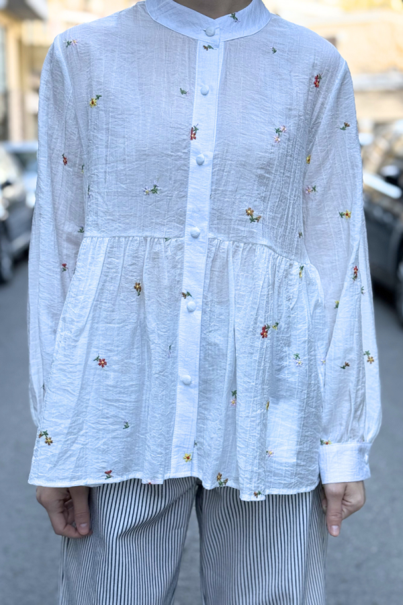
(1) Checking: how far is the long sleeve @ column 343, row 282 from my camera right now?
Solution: The estimated depth of the long sleeve @ column 343, row 282 from the camera is 1.51 metres.
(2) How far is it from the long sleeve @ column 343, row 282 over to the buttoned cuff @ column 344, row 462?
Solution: Straight-line distance, the long sleeve @ column 343, row 282 to the buttoned cuff @ column 344, row 462: 0.25 metres.
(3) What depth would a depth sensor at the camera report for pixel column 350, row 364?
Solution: Pixel column 350, row 364 sits 1.49 metres from the camera.
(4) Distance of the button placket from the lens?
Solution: From where the picture was taken, the button placket is about 1.42 metres away.
